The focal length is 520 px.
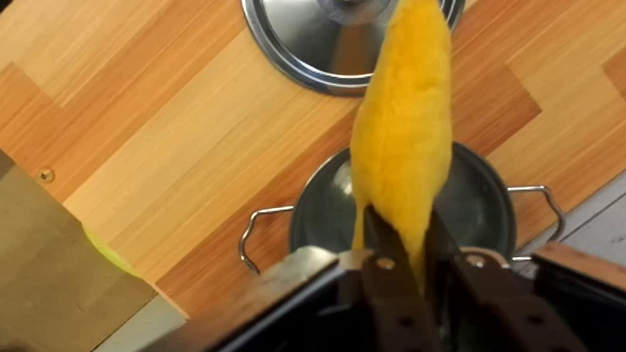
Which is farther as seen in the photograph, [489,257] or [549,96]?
[549,96]

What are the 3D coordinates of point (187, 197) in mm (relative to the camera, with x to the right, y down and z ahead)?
(-60, 10, 249)

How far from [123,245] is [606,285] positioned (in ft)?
0.70

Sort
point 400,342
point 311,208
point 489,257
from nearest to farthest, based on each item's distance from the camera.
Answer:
point 400,342 → point 489,257 → point 311,208

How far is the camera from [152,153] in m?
0.24

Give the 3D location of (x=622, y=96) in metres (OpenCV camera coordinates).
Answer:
(0.139, -0.036, 0.235)

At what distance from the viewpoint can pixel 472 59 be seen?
23.2 cm

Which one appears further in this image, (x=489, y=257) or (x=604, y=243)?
(x=604, y=243)

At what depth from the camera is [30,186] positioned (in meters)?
0.34

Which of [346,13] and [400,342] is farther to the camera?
[346,13]

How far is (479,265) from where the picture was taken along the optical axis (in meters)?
0.13

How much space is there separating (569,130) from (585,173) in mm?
23

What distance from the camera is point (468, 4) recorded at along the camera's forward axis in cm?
22.7

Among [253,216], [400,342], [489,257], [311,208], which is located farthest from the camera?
[253,216]

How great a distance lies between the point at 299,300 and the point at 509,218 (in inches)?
5.49

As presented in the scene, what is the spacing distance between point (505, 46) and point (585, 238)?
0.09m

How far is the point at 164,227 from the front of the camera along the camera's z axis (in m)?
0.25

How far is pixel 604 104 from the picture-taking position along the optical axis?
23.6 centimetres

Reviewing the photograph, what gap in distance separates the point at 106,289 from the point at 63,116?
0.17 meters

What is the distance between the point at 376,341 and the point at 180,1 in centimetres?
18.4

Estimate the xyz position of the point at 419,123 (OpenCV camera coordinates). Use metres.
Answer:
(0.031, -0.015, 0.151)

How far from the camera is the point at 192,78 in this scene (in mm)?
235

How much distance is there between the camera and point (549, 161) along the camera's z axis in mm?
243
